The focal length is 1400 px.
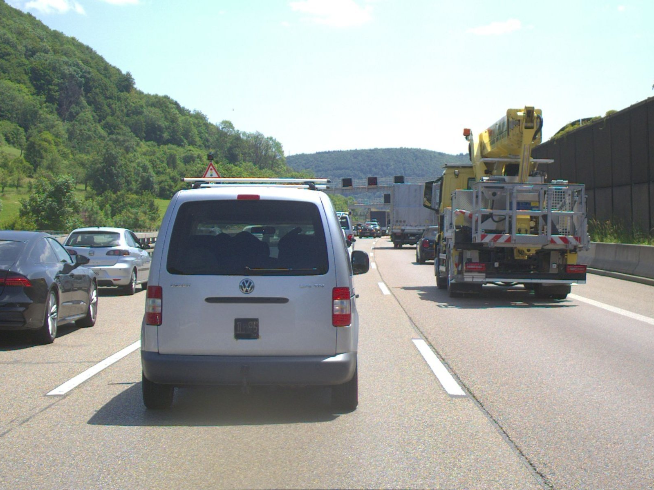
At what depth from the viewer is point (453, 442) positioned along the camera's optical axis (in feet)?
32.5

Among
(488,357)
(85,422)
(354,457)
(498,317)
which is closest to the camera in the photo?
(354,457)

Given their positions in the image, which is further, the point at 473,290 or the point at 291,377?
the point at 473,290

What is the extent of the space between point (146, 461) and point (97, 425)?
1.70m

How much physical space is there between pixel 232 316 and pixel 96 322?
10087mm

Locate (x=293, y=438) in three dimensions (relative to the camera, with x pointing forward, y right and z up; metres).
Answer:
(9.98, -0.24, -1.37)

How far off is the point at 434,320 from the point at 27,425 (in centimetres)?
1178

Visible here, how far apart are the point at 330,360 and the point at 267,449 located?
95cm

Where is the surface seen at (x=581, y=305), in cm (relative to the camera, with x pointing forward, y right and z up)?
(2618, 477, -113)

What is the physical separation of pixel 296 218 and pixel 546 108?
565 inches

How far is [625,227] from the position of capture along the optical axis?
155 feet

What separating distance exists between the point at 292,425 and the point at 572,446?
222cm

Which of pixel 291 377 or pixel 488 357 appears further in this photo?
pixel 488 357

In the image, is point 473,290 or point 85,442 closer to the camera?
point 85,442

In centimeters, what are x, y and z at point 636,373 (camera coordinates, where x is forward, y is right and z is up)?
(1437, 318, -131)

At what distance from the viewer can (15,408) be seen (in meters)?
11.4

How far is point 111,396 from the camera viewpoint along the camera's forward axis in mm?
12327

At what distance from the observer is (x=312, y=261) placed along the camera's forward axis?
1045 centimetres

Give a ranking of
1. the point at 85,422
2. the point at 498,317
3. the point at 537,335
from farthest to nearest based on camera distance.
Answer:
the point at 498,317
the point at 537,335
the point at 85,422

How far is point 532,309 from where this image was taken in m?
24.9

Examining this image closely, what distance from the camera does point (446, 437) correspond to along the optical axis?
10054 millimetres

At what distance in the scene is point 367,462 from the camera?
8966mm

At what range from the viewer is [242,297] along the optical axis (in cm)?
1036
